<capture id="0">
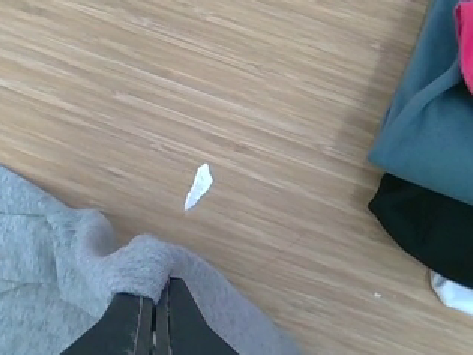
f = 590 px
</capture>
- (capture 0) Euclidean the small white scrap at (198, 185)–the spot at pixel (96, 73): 9 cm
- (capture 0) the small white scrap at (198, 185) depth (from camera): 34 cm
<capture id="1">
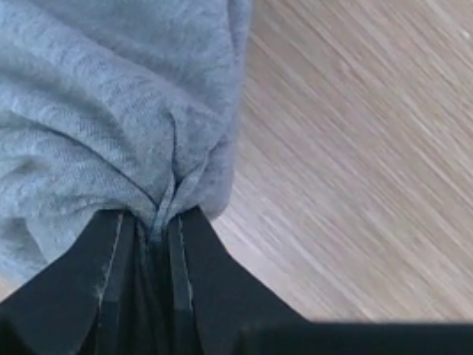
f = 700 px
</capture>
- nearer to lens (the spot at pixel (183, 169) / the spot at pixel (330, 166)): the spot at pixel (183, 169)
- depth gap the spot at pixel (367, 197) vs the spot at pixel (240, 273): 23 cm
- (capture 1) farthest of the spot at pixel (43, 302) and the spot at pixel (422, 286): the spot at pixel (422, 286)
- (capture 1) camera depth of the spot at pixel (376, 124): 32 cm
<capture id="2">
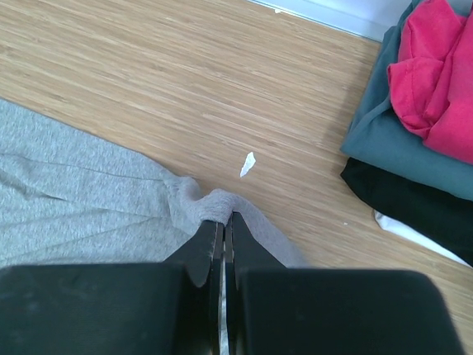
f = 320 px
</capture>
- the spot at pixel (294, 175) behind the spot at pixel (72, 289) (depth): 31 cm
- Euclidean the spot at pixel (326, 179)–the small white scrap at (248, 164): 8 cm
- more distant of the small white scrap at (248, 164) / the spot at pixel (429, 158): the small white scrap at (248, 164)
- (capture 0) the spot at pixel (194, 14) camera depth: 37 cm
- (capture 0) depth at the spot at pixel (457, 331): 33 cm
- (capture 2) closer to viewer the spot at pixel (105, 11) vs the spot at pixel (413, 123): the spot at pixel (413, 123)
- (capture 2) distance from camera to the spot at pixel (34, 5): 38 cm
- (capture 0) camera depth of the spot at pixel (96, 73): 35 cm
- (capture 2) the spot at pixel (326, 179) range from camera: 34 cm
